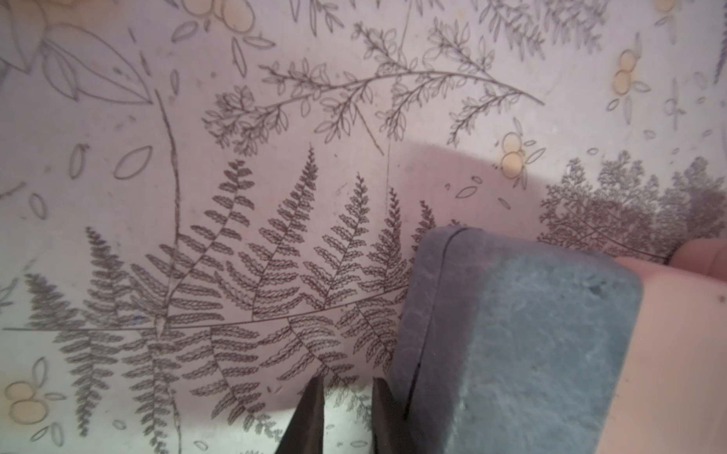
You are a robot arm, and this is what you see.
The distance between the lens and the point at (382, 21) is 0.087 m.
Checking the point at (429, 238) against the point at (612, 162), the farther from the camera turns out to be the point at (612, 162).
For the point at (632, 239) versus the point at (560, 79), closer to the camera is the point at (560, 79).
The point at (273, 265) is at a depth of 0.086 m.
The estimated depth of the point at (96, 166) from the camera is 0.071 m.
